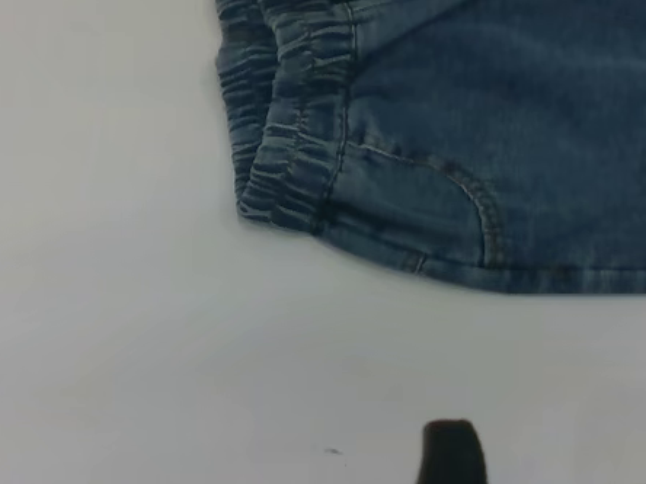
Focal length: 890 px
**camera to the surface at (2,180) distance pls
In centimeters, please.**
48.5 centimeters

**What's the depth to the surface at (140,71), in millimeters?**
516 millimeters

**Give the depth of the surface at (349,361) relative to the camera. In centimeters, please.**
41.8 centimeters

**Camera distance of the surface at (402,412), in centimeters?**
40.2 centimeters

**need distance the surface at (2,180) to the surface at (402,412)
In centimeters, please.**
24.7 centimeters

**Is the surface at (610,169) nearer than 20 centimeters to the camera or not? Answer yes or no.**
no

